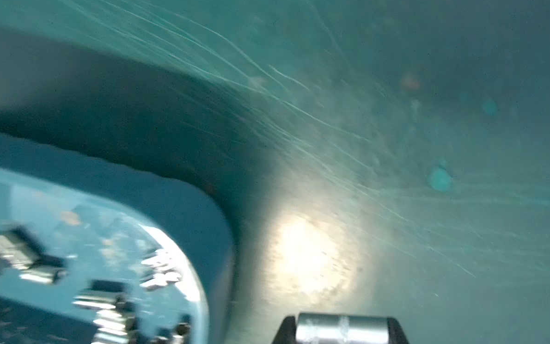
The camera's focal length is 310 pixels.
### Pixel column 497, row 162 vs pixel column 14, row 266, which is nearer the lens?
pixel column 497, row 162

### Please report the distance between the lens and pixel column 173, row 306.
22.4 cm

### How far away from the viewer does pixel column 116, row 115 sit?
20.8 cm

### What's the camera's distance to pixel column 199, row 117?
19.6 cm

